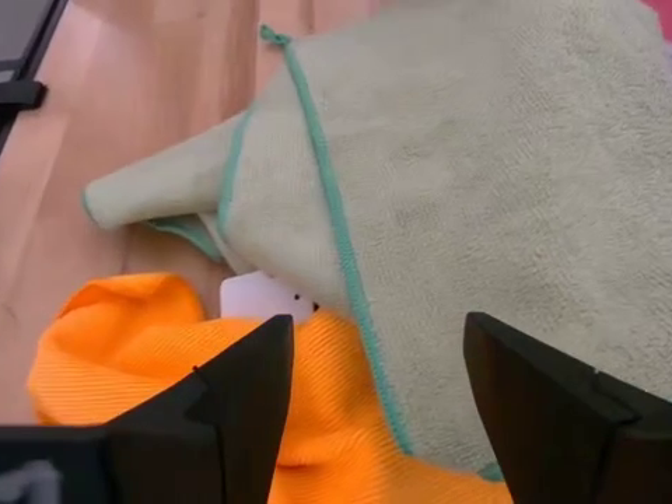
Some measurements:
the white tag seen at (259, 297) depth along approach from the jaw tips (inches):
4.0
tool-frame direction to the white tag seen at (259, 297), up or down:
down
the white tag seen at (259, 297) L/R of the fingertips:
left
